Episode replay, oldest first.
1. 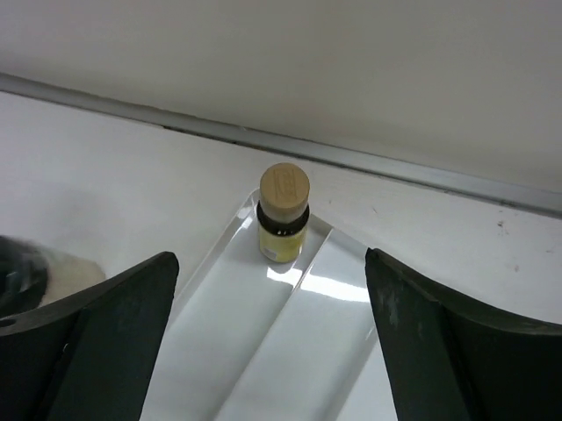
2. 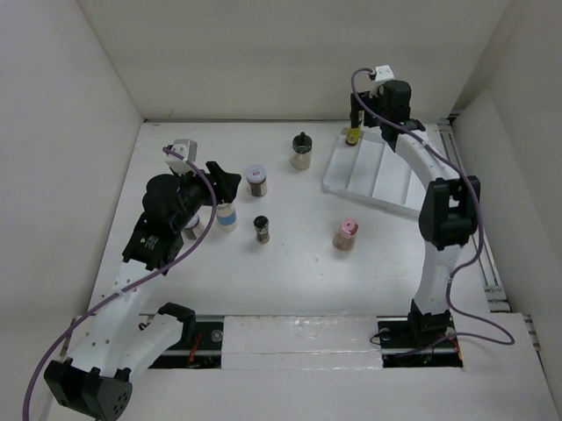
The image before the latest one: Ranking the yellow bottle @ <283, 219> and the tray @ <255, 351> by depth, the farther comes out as the tray.
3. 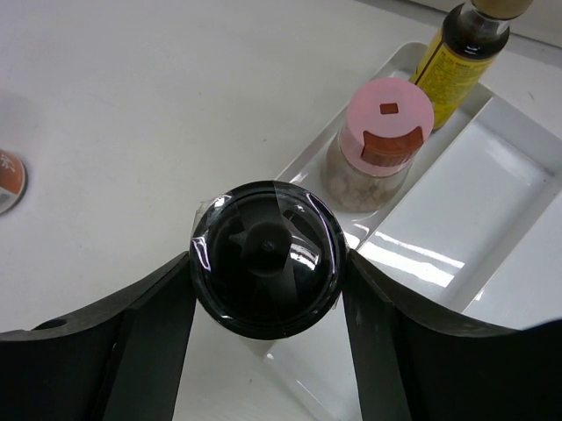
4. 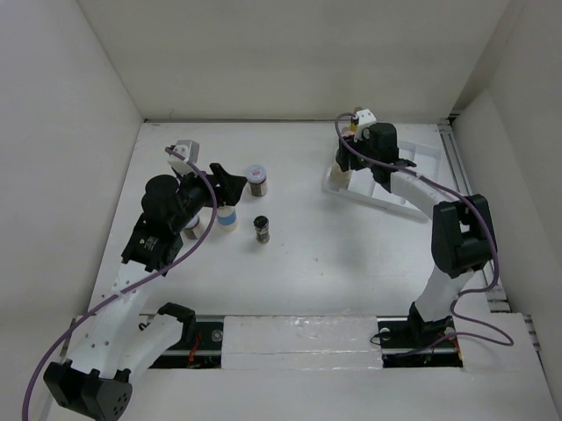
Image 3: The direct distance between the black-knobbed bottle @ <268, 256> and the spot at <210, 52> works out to 26.8 cm.
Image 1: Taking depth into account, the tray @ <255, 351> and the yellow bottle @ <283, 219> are 15.7 cm apart.
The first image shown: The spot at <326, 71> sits 27.8 cm from the camera.
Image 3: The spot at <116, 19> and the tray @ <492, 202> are 38.2 cm apart.
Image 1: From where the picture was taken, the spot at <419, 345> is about 9.1 cm away.
